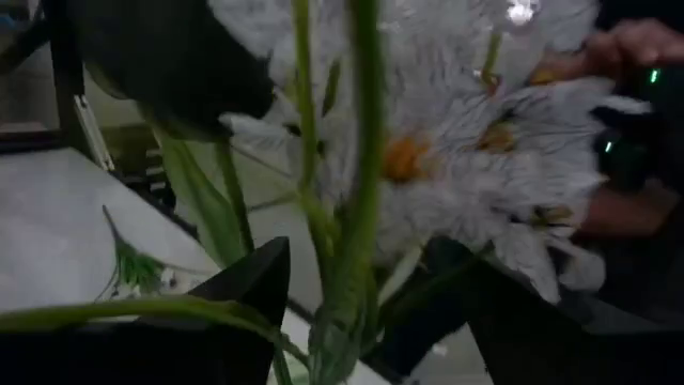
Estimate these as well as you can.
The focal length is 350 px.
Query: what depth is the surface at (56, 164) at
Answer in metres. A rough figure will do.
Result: Approximately 0.62 metres
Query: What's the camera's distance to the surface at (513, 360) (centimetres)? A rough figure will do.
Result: Approximately 8 centimetres
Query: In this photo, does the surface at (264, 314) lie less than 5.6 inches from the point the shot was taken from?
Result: Yes
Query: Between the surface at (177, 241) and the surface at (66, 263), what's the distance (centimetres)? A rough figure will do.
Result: Approximately 13 centimetres
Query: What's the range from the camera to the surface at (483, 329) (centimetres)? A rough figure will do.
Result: Approximately 9 centimetres
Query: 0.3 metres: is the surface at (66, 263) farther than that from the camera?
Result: Yes
